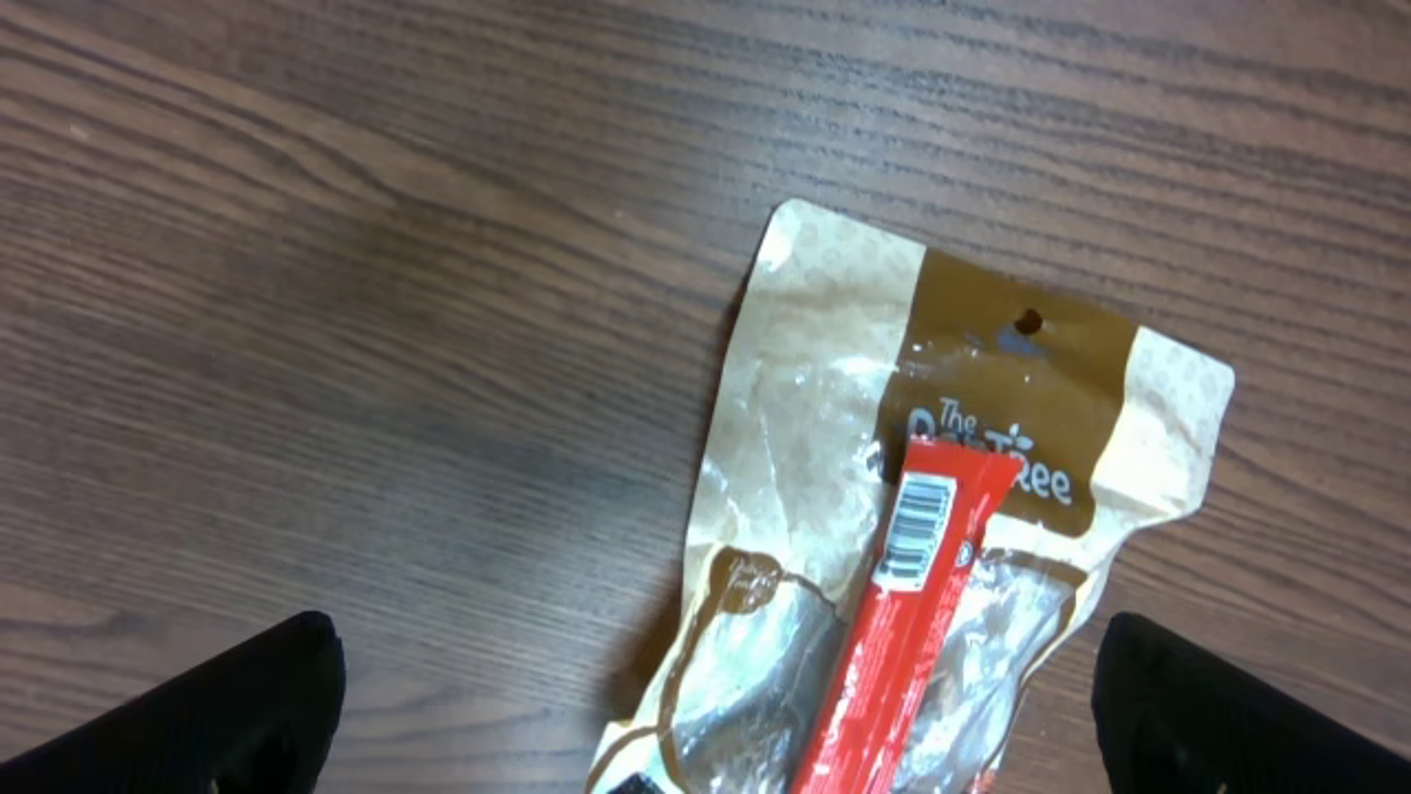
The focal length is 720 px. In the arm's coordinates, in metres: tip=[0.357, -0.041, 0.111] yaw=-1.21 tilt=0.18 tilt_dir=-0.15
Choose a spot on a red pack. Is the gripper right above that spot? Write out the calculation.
Red pack: at (957, 481)
Where the gripper would land: (669, 392)
Offset right in the picture ≈ 0.074 m
Offset up in the picture ≈ -0.014 m
Picture right, in the arm's axes = (cos(yaw), sin(yaw)) = (cos(-1.21), sin(-1.21)) = (0.353, -0.936)
Picture up, in the arm's axes = (-sin(yaw), cos(yaw)) = (0.936, 0.353)
Move = offset right · picture right + offset up · picture up = 0.074 · (0.353, -0.936) + (-0.014) · (0.936, 0.353) = (0.013, -0.074) m
Goal = tip + move = (0.357, -0.041) + (0.013, -0.074) = (0.370, -0.115) m
Length of the move = √(0.013² + (-0.074)²) = 0.075 m
Lined up (within 0.02 m)? 0.075 ≥ 0.02, so no
